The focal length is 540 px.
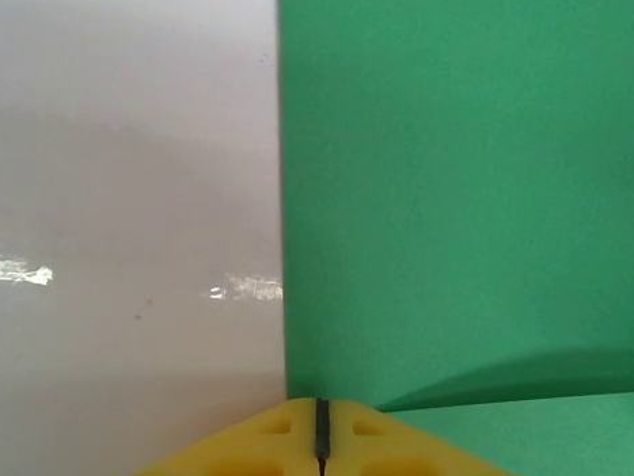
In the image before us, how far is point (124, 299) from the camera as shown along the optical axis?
0.086 m

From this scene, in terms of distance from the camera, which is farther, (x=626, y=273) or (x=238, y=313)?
(x=626, y=273)

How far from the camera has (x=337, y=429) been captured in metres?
0.079

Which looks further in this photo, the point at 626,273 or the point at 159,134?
the point at 626,273

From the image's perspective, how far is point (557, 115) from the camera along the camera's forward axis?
11.3 cm

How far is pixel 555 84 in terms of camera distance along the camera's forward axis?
112mm

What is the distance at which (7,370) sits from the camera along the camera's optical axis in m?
0.081

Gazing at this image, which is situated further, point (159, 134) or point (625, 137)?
point (625, 137)

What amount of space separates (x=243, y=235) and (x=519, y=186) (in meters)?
0.057

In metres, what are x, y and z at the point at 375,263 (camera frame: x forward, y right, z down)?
(0.099, 0.011, 0.005)

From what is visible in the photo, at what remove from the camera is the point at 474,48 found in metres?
0.106

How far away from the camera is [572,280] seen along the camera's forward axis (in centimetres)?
11.4

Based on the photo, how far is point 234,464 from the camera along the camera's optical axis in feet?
0.233

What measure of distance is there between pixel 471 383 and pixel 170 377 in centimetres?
5.8

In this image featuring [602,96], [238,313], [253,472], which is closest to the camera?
[253,472]

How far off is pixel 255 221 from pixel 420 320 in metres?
0.037

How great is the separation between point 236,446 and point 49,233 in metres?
0.043

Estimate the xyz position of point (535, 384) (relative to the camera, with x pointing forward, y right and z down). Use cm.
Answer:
(11.1, 4.5, 3.0)

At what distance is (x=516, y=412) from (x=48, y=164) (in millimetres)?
99

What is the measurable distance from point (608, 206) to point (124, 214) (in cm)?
10.0

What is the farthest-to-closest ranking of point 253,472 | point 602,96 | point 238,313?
1. point 602,96
2. point 238,313
3. point 253,472

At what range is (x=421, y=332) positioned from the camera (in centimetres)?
10.2

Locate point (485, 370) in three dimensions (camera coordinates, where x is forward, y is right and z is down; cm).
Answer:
(10.7, 3.4, 2.7)
